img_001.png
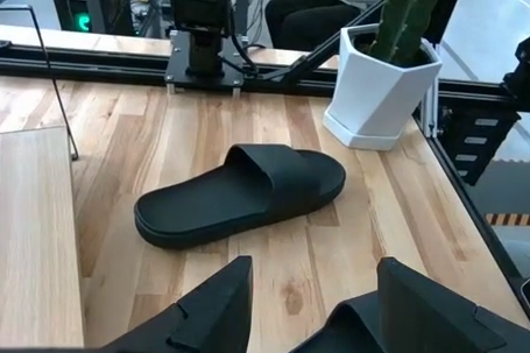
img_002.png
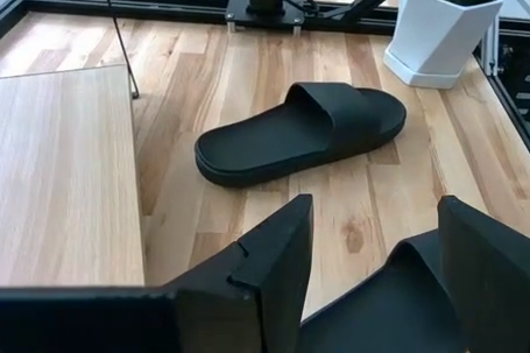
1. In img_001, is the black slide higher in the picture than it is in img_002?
no
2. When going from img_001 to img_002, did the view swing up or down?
down
